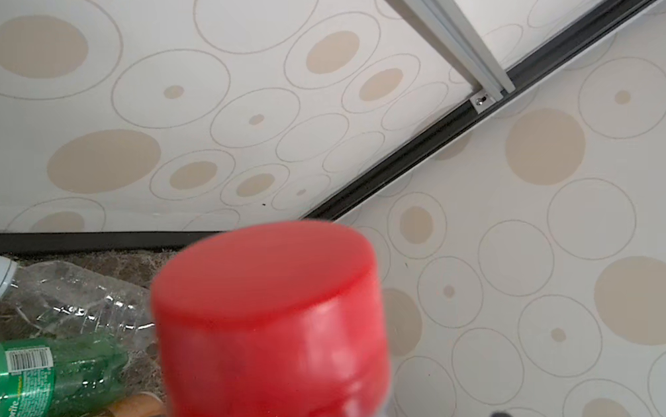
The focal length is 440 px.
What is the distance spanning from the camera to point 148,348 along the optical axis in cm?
49.0

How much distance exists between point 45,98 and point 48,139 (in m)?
0.05

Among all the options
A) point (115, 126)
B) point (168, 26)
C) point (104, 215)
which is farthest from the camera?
point (104, 215)

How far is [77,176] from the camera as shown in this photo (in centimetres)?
44.0

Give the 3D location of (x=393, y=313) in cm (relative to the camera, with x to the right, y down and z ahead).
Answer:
(10.2, 16.4, 76.2)

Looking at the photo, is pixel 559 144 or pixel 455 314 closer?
pixel 559 144

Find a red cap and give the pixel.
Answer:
[269, 332]

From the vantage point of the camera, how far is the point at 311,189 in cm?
73.2

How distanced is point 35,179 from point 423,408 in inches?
24.50

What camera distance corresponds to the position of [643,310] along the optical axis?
22.96 inches

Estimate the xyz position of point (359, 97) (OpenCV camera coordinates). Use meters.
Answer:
(0.032, -0.127, 0.538)

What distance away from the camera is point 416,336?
2.423 feet

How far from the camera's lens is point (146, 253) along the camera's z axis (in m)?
0.55

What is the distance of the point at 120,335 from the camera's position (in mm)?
435

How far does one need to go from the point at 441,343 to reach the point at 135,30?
0.60 m

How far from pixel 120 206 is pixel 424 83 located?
405mm

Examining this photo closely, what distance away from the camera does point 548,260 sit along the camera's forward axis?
641 millimetres
